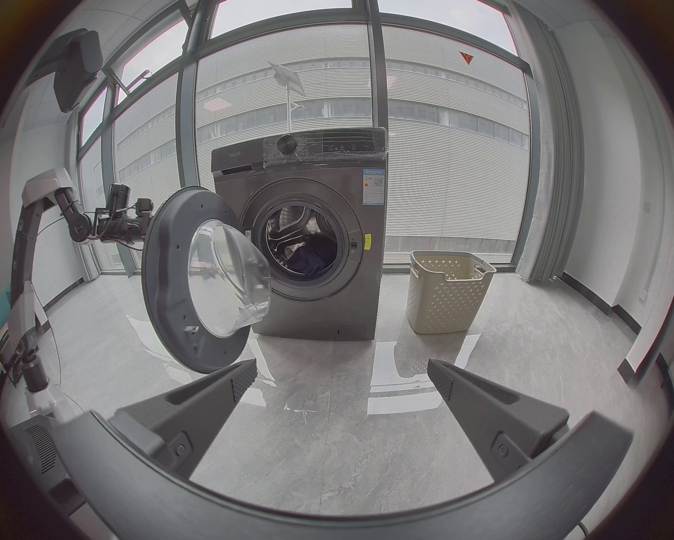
The real-world distance between the clothes located at 309,255 and the basket located at 445,291 is approximately 58.4 centimeters.
The camera's distance to the surface at 396,333 comes out to 84.8 centimeters.
The estimated depth of the clothes located at 309,255 from the camera is 68.6 centimeters.
In camera coordinates, the machine located at 315,232 has a depth of 64.1 centimeters.
By my estimate, the basket located at 445,291 is 69.9 centimeters from the camera.
The distance from the camera to the surface at 274,244 is 65.5 centimeters.
Of the surface at 207,132 and the surface at 483,236, the camera is farther from the surface at 483,236.
Seen from the camera, the surface at 430,299 lies at a depth of 72.7 centimeters.
